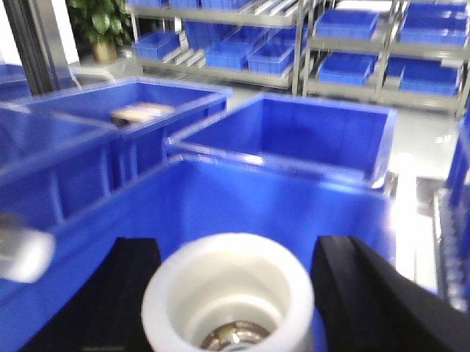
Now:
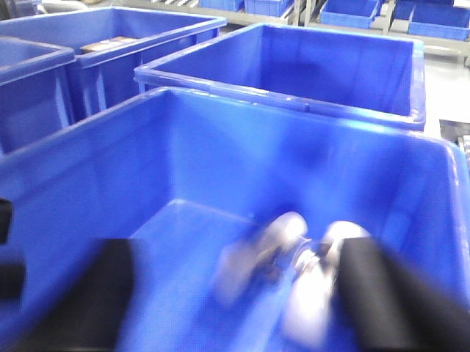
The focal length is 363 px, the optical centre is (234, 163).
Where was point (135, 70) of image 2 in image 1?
[165, 143]
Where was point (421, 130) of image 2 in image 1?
[380, 190]
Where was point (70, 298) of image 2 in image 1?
on the gripper
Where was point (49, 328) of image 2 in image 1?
on the gripper
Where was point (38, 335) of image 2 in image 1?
on the gripper
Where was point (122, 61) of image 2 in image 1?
[150, 132]
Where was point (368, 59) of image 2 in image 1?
[352, 125]
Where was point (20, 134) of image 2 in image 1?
[73, 193]
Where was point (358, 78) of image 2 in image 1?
[344, 141]
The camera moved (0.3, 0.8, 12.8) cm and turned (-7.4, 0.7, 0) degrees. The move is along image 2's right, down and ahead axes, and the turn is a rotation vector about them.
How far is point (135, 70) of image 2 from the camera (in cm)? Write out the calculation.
In image 1: (165, 143)
Lens distortion: small
Without the rotation = (165, 143) rotated by (7.4, -0.7, 0) degrees = (159, 95)
Shift in y = 95 - 70 = 25 px
Pixels from centre = 95 - 163 = -68 px
Depth = (focal length · move down - pixels from centre · move ahead) / shift = (363 · 0.8 - (-68) · 12.8) / 25 = (290.4 - (-870.4)) / 25 = 1160.8 / 25 = 46.4 cm
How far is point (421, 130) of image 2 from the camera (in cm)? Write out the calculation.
In image 1: (380, 190)
Lens distortion: small
Without the rotation = (380, 190) rotated by (7.4, -0.7, 0) degrees = (375, 143)
Shift in x = 375 - 421 = -46 px
Pixels from centre = 375 - 234 = 141 px
Depth = (focal length · move right - pixels from centre · move ahead) / shift = (363 · 0.3 - 141 · 12.8) / (-46) = (108.9 - 1804.8) / (-46) = -1695.9 / (-46) = 36.9 cm
